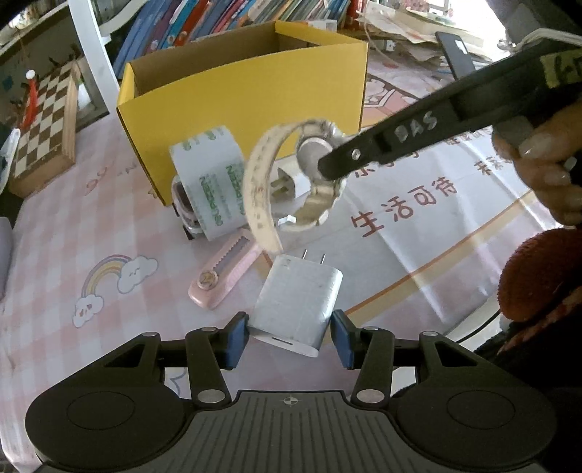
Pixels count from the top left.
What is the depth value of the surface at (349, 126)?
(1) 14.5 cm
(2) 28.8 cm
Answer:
2
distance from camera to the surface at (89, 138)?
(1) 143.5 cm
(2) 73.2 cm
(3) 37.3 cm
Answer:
3
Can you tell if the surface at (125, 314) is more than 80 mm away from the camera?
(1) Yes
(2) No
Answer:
1
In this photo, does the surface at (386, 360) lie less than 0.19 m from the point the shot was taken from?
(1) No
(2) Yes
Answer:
2
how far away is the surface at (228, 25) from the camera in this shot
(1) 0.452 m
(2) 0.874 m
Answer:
1
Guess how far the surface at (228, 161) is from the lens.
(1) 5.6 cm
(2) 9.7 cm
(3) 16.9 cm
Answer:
3
